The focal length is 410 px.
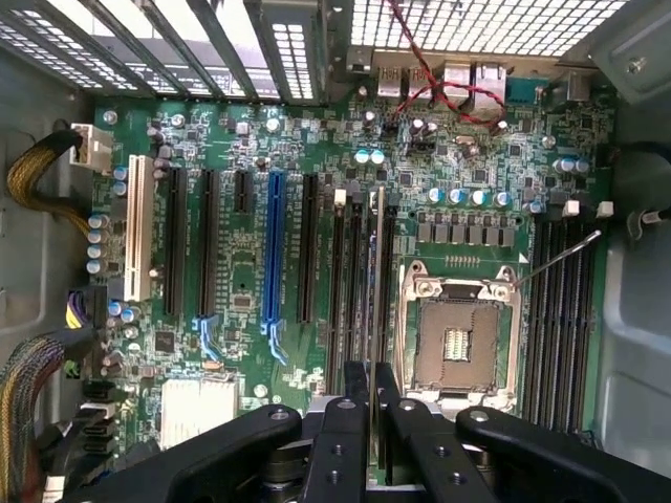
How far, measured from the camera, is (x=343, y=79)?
0.249 m

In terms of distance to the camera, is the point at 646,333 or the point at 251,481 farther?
the point at 646,333

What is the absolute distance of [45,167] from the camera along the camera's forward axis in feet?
0.616

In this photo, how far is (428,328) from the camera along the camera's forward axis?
0.839 ft

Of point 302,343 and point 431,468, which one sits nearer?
point 431,468

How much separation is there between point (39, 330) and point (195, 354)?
0.279 feet

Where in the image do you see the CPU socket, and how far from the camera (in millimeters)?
(458,347), 257 millimeters

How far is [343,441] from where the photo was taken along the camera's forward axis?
0.295ft

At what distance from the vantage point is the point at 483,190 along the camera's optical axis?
25.5 cm

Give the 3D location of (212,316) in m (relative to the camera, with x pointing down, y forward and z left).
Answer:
(0.037, 0.250, 0.074)

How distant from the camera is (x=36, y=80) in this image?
0.704 ft

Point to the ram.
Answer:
(374,272)

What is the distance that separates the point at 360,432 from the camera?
0.095 m

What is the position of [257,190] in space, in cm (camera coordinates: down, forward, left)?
(-4.1, 25.5, 4.8)

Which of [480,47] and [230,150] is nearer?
[480,47]

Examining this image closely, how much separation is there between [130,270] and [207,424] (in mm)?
104

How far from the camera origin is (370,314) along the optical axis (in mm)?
256

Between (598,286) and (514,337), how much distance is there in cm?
6.2

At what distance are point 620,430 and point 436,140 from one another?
203 millimetres
